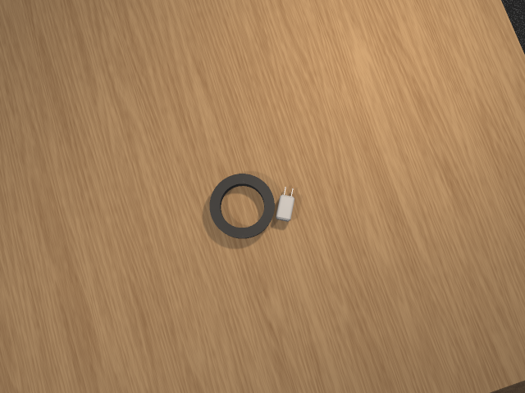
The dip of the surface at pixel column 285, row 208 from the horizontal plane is 0 degrees.
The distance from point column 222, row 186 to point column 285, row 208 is 115 millimeters.
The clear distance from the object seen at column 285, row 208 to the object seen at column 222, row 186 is 5 millimeters.
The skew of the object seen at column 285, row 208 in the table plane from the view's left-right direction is 78 degrees.
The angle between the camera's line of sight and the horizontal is 82 degrees.
